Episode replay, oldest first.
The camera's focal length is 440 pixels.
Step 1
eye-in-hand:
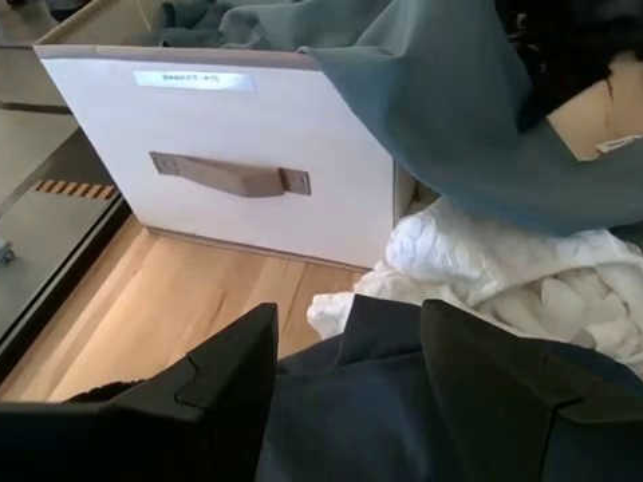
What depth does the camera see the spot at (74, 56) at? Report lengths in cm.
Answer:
Approx. 29.6 cm
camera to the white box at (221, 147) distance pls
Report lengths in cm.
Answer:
Approx. 32.5 cm
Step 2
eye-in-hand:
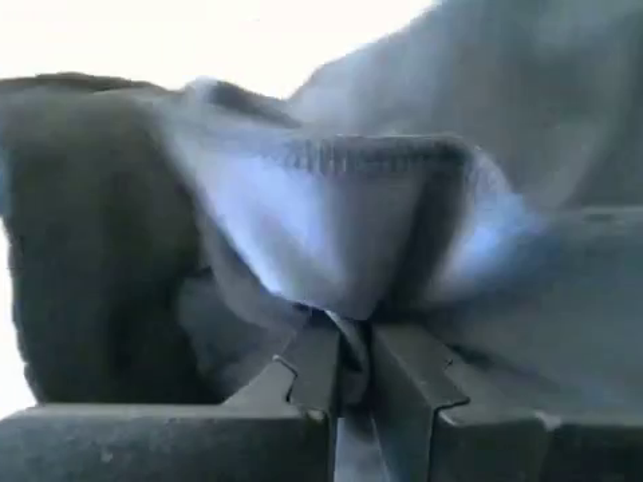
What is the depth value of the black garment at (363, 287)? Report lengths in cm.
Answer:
Approx. 9.3 cm
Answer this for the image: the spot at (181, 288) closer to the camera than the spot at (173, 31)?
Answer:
Yep
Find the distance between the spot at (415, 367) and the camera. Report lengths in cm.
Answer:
Approx. 6.9 cm
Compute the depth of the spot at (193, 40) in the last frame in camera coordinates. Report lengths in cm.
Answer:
Approx. 23.3 cm
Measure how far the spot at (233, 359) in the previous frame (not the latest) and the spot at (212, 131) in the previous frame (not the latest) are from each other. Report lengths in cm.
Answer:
Approx. 26.9 cm
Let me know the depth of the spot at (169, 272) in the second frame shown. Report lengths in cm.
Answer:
Approx. 12.4 cm
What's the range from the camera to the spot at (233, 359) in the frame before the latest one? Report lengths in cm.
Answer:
Approx. 7.1 cm
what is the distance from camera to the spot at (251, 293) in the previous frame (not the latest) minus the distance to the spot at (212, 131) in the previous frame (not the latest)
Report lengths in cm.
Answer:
Approx. 9.5 cm
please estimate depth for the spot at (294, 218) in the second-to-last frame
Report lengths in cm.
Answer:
Approx. 36.8 cm
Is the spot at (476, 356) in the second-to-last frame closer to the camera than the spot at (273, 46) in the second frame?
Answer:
Yep
